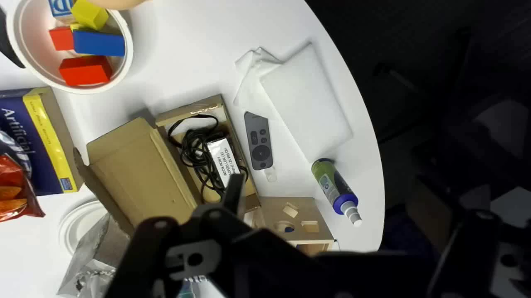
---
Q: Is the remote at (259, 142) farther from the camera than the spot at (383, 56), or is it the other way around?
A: the spot at (383, 56)
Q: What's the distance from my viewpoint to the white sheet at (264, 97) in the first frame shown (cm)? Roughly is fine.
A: approximately 58 centimeters
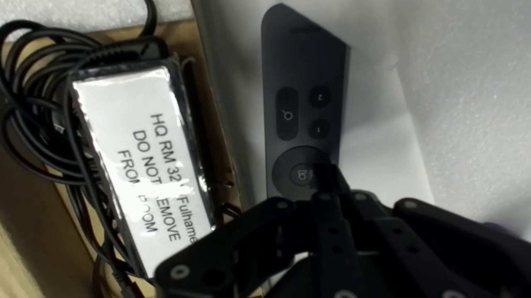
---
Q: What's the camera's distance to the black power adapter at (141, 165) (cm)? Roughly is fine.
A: approximately 14 centimeters
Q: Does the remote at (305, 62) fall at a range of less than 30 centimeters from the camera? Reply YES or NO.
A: YES
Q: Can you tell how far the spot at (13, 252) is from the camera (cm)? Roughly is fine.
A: approximately 16 centimeters
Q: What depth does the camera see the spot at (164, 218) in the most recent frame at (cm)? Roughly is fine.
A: approximately 15 centimeters
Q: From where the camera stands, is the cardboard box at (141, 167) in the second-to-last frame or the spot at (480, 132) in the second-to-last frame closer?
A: the cardboard box at (141, 167) in the second-to-last frame
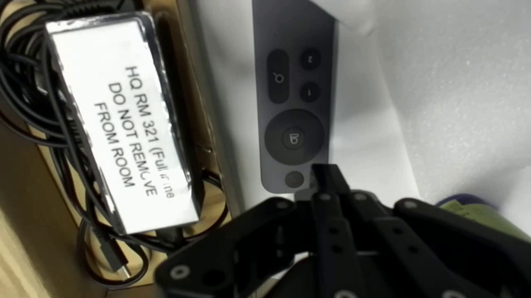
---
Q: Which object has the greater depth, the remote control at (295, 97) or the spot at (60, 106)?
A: the remote control at (295, 97)
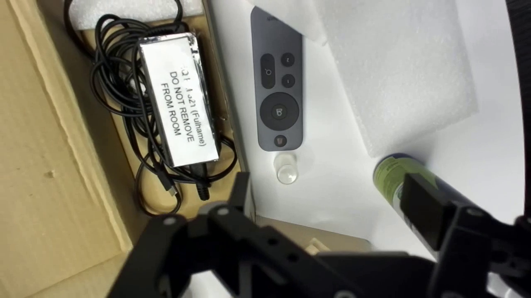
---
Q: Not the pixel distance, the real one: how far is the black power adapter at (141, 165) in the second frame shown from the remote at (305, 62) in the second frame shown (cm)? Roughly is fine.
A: approximately 10 centimeters
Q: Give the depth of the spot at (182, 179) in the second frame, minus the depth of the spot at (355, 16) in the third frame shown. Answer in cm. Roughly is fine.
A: -3 centimeters
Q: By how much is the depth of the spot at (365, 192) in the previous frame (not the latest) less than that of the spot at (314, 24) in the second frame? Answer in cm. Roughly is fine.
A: 3 centimeters
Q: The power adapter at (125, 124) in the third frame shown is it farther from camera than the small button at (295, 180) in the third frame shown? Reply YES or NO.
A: NO
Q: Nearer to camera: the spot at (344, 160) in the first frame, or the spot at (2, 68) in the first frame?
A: the spot at (2, 68) in the first frame
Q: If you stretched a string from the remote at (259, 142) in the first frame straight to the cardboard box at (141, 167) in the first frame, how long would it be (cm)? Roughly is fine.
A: approximately 23 centimeters
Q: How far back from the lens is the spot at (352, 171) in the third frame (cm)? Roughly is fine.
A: approximately 21 centimeters
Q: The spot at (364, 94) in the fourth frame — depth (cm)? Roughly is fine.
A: approximately 30 centimeters
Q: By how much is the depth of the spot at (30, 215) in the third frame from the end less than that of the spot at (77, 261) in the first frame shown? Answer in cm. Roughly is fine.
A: 41 centimeters
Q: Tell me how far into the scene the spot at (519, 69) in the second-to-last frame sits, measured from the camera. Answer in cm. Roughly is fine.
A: approximately 18 centimeters
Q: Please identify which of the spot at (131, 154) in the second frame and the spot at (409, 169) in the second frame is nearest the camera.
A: the spot at (131, 154) in the second frame
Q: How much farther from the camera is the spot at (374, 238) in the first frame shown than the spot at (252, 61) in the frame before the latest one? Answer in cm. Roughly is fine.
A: 69 centimeters
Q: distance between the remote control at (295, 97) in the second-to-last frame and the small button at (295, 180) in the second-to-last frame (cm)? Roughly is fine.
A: approximately 6 centimeters
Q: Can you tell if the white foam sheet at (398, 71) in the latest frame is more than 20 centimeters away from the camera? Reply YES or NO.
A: YES
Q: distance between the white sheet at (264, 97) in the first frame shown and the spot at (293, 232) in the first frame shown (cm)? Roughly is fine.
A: approximately 29 centimeters
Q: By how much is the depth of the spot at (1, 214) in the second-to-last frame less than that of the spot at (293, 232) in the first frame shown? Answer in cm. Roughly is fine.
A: 47 centimeters
